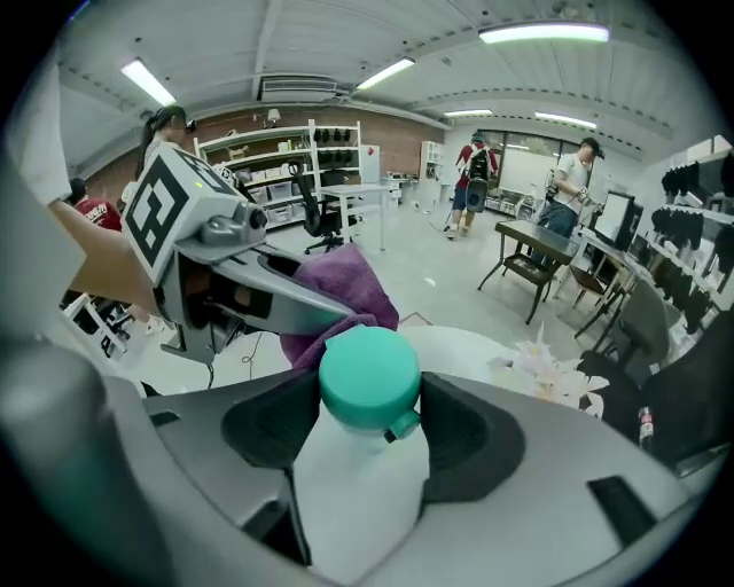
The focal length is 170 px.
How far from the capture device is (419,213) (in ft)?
12.68

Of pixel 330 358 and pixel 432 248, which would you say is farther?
pixel 432 248

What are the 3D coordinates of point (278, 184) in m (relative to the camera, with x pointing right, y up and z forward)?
(-1.728, 1.980, 2.844)

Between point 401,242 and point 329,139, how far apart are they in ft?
8.59

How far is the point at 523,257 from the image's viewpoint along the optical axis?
1.36 metres

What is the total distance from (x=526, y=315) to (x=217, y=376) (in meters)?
2.50

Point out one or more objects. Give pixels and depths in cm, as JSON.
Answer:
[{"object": "teal cap", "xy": [369, 381], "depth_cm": 7.1}]

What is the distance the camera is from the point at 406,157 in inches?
173.43

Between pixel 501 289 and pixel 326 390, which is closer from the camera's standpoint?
pixel 326 390

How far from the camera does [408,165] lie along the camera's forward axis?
179.62 inches

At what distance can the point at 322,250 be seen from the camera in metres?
2.31

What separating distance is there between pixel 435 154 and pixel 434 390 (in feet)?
21.88

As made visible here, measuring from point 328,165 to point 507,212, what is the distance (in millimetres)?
4961

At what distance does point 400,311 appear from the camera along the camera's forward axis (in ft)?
4.53

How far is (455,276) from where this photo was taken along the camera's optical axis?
1733 mm

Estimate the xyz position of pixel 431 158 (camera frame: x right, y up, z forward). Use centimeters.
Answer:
(203.3, 412.1, 467.5)

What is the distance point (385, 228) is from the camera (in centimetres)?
299.8

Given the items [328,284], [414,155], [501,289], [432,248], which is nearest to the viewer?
[328,284]
